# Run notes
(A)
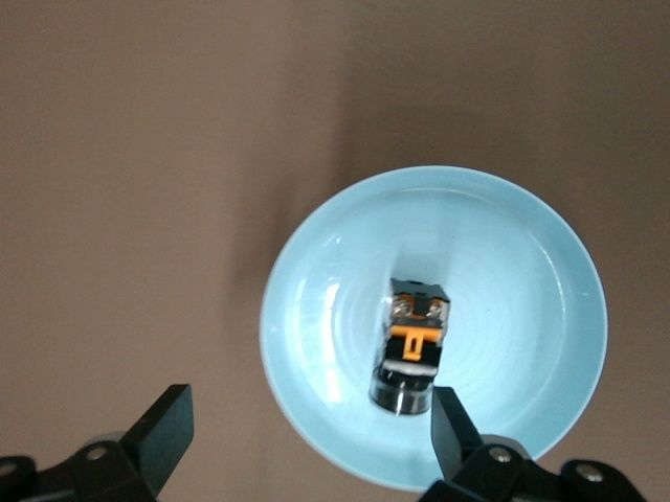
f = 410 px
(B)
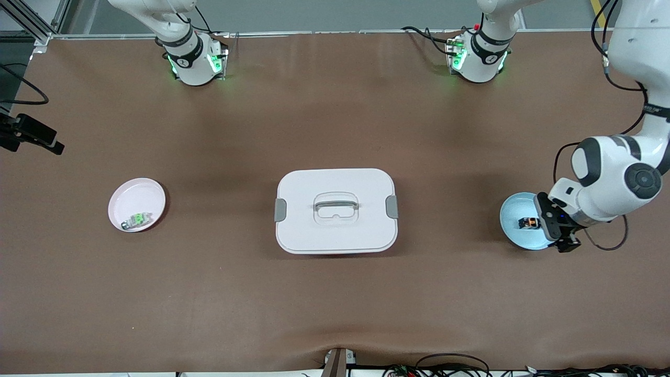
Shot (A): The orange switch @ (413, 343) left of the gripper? no
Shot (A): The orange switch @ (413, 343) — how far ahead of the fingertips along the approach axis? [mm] roughly 42 mm
